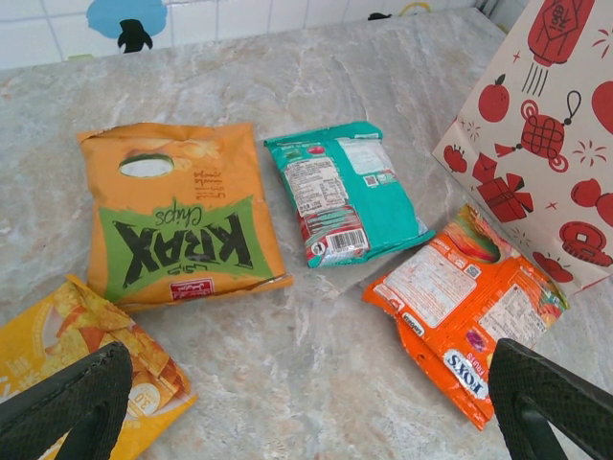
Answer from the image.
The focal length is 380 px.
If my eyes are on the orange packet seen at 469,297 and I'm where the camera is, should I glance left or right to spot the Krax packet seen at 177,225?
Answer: left
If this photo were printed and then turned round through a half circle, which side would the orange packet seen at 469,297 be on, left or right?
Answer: left
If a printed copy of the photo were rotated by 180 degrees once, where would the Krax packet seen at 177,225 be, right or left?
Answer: right
